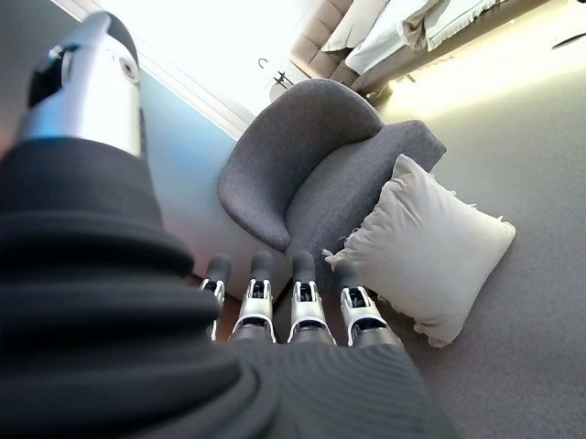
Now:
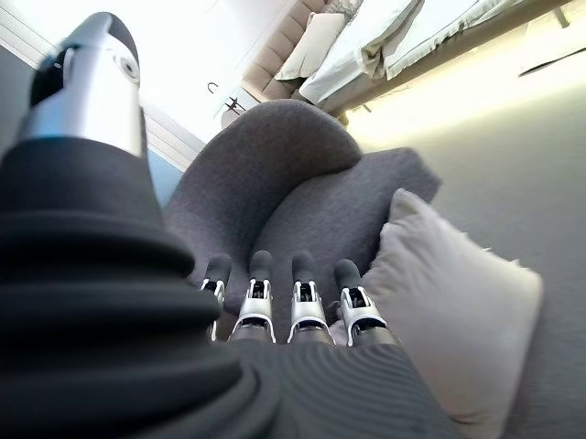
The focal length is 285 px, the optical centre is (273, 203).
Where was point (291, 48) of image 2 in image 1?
[339, 18]
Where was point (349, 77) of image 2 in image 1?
[392, 48]
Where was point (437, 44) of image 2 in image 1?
[475, 16]
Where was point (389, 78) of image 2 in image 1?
[430, 49]
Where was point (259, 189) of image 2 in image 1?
[297, 156]
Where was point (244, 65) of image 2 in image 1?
[292, 39]
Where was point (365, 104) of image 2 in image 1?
[409, 74]
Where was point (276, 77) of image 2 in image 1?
[323, 48]
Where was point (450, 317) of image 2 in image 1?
[421, 246]
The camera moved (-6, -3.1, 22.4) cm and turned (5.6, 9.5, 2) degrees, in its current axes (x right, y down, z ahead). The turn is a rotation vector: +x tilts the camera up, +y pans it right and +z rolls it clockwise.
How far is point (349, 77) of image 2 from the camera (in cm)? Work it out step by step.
Match in image 1: (392, 48)
Lens distortion: small
Without the rotation = (392, 48) rotated by (-5.6, -9.5, -2) degrees = (331, 86)
Disparity in x = 331 - 349 = -18 px
Pixels from centre = 331 - 273 = 58 px
Depth = (focal length * move right - pixels from centre * move ahead) / disparity = (285 * (-6) - 58 * 22.4) / (-18) = (-1710 - 1299.2) / (-18) = -3009.2 / (-18) = 167.2 cm
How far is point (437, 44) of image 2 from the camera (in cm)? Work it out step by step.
Match in image 1: (475, 16)
Lens distortion: too large to triangulate
Estimated depth ≈ 113.5 cm
